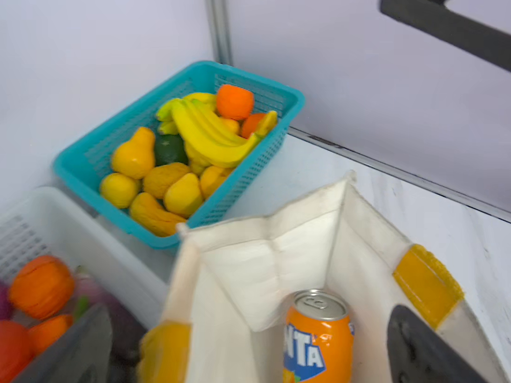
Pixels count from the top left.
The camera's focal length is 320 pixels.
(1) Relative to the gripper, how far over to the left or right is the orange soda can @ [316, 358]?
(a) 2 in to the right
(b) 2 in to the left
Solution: (a) 2 in to the right
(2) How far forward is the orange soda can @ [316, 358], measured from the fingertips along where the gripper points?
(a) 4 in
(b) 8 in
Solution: (a) 4 in
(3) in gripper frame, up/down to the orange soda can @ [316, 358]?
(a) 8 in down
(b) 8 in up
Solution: (a) 8 in down
